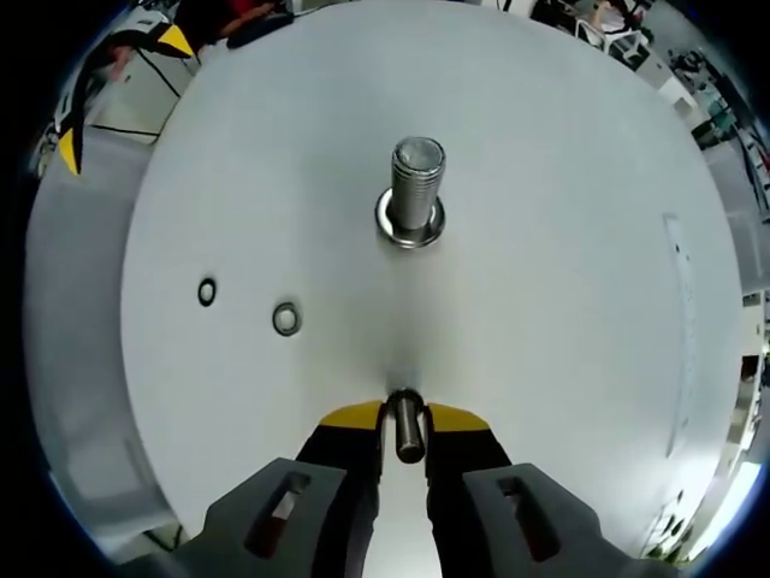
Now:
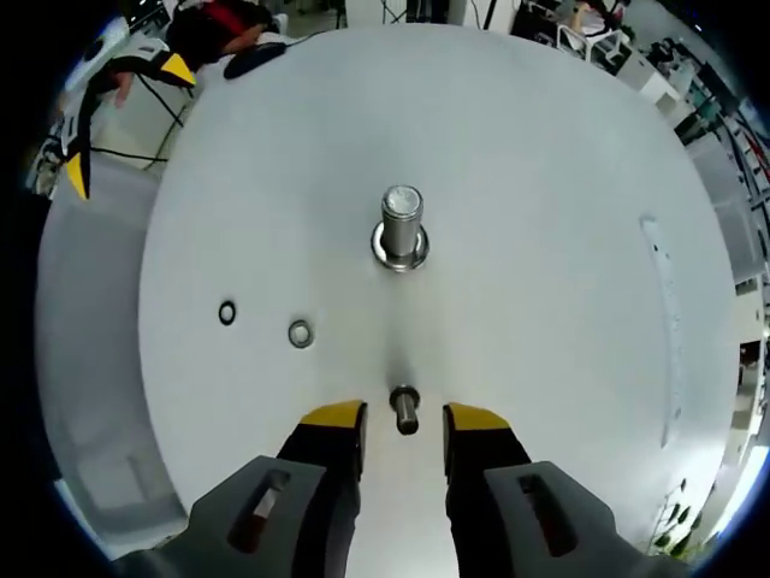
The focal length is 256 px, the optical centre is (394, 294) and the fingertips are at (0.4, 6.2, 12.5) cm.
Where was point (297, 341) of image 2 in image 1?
[282, 327]
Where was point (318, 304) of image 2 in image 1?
[309, 284]
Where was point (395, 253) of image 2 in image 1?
[404, 226]
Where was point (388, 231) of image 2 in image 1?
[397, 198]
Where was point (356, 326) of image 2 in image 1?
[353, 312]
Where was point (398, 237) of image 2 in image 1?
[410, 205]
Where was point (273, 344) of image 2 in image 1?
[256, 331]
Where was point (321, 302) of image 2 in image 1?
[314, 283]
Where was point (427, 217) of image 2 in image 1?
[444, 189]
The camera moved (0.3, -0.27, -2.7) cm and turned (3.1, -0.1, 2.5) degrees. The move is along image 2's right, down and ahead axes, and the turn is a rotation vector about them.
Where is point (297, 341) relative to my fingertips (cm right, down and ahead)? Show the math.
Match in image 1: (282, 327)
Lens distortion: small
With the camera's turn undone = (282, 327) rotated by (-3.1, 0.1, -2.5) degrees = (283, 346)
Disparity in x = 283 − 297 = -14 px
Pixels from centre = 283 − 394 = -111 px
Depth = (focal length × move right − pixels from centre × move ahead) / disparity = (256 × 0.3 − (-111) × (-2.7)) / (-14) = (76.8 − 299.7) / (-14) = -222.9 / (-14) = 15.9 cm
Right of the camera ≈ -6.4 cm
Down from the camera ≈ 3.1 cm
From the fingertips = (right, down, depth) − fingertips = (-6.4, 3.1, 15.9) − (0.4, 6.2, 12.5) = (-6.8, -3.1, 3.4) cm
If I closed now, would that point be between the fingertips? no
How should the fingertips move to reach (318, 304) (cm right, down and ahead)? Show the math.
Match in image 1: (309, 284)
Lens distortion: small
With the camera's turn undone = (309, 284) rotated by (-3.1, 0.1, -2.5) degrees = (309, 302)
Disparity in x = 309 − 318 = -9 px, too small to triangulate
Depth ≈ 16.9 cm
Right of the camera ≈ -5.2 cm
Down from the camera ≈ 0.6 cm
From the fingertips = (right, down, depth) − fingertips = (-5.2, 0.6, 16.9) − (0.4, 6.2, 12.5) = (-5.6, -5.6, 4.4) cm
If I closed now, would that point be between the fingertips? no
